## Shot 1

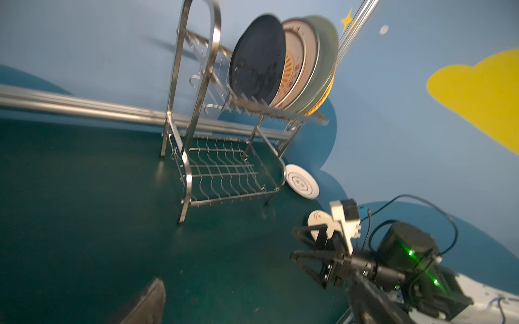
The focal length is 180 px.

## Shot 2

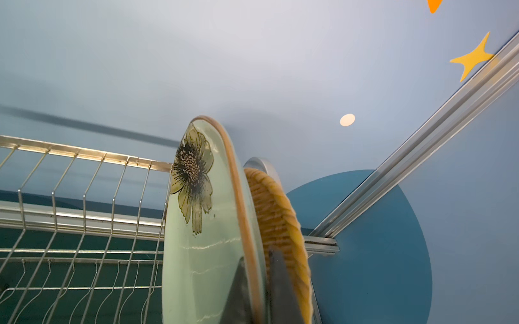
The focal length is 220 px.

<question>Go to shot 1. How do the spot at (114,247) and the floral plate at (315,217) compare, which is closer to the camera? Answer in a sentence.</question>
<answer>Depth-wise, of the spot at (114,247) and the floral plate at (315,217), the nearer is the spot at (114,247).</answer>
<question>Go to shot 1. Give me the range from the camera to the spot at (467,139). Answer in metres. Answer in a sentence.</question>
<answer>Judging by eye, the spot at (467,139) is 0.523 m from the camera.</answer>
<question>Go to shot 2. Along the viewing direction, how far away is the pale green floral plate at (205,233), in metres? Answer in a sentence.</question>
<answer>Seen from the camera, the pale green floral plate at (205,233) lies at a depth of 0.167 m.</answer>
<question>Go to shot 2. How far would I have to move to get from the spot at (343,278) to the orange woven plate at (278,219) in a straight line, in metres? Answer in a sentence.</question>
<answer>Going straight from the spot at (343,278) to the orange woven plate at (278,219) covers 0.563 m.</answer>
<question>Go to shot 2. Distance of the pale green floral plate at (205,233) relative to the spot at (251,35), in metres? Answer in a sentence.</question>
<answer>The actual distance between the spot at (251,35) and the pale green floral plate at (205,233) is close to 0.219 m.</answer>
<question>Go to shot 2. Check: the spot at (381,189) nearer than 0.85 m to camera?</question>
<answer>Yep.</answer>
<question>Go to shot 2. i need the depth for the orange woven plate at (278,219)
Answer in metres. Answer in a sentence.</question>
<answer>Judging by eye, the orange woven plate at (278,219) is 0.109 m from the camera.</answer>
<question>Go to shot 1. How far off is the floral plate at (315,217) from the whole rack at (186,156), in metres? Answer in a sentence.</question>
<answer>The real-world distance between the whole rack at (186,156) and the floral plate at (315,217) is approximately 0.529 m.</answer>
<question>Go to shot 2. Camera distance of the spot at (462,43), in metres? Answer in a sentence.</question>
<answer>The spot at (462,43) lies at roughly 0.307 m from the camera.</answer>
